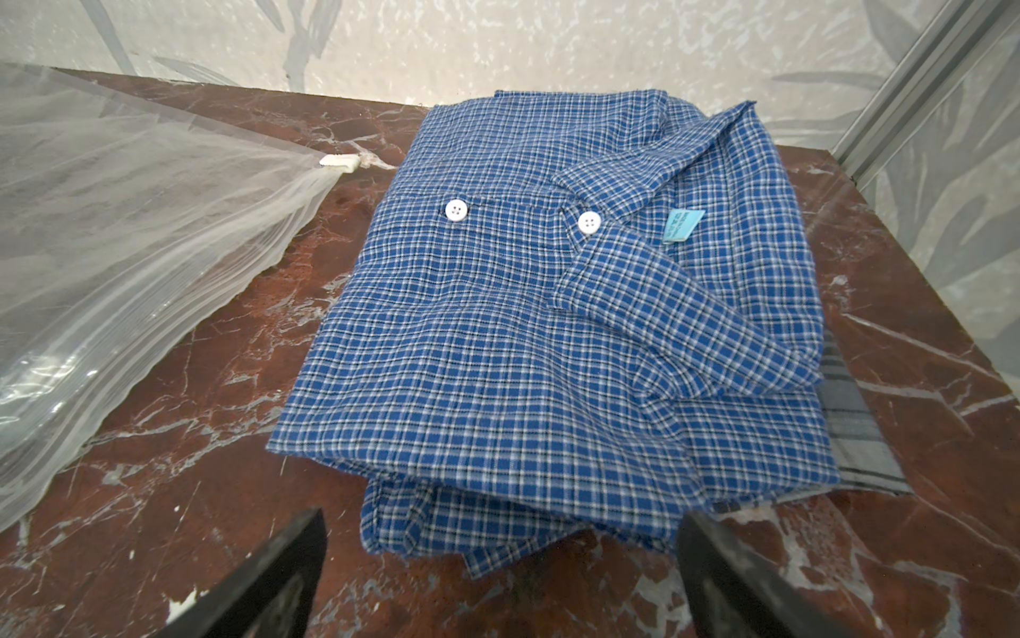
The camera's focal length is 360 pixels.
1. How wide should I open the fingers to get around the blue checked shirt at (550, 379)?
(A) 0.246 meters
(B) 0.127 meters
A
